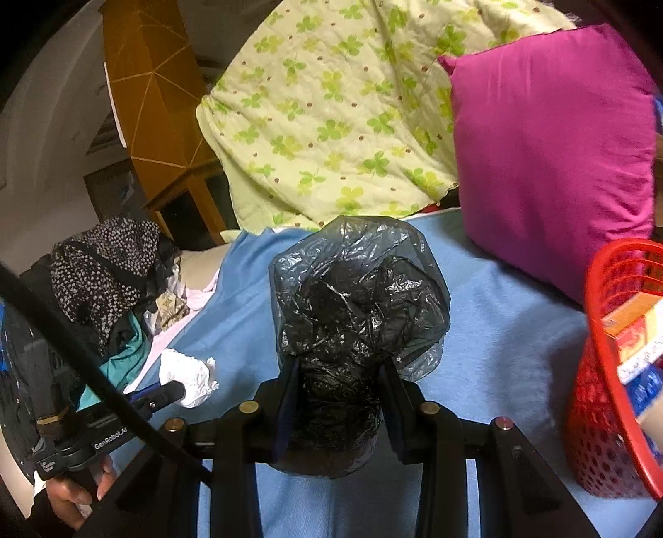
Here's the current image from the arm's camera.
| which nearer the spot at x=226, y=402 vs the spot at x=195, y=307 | spot at x=226, y=402 |
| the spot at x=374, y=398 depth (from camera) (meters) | 0.11 |
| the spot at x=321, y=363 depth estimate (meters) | 0.11 |
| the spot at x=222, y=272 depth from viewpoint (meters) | 0.71 |
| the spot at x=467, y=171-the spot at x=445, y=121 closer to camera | spot at x=467, y=171 |
